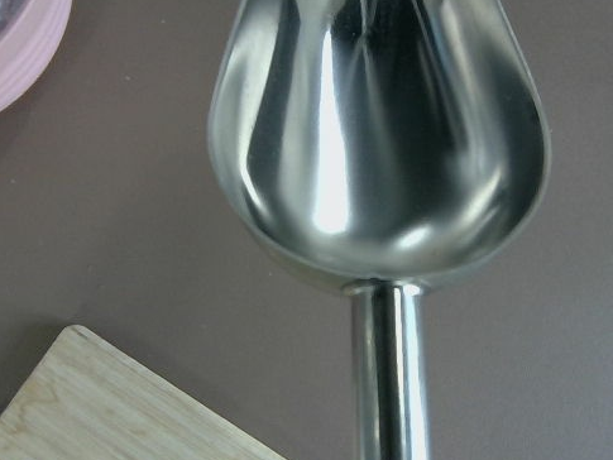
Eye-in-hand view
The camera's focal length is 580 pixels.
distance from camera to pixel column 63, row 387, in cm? 30.4 centimeters
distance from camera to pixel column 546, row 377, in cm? 32.3 centimeters
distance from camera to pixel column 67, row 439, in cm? 30.0 centimeters
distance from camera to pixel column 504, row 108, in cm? 21.7 centimeters
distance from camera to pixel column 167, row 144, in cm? 34.3 centimeters
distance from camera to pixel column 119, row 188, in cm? 33.9 centimeters
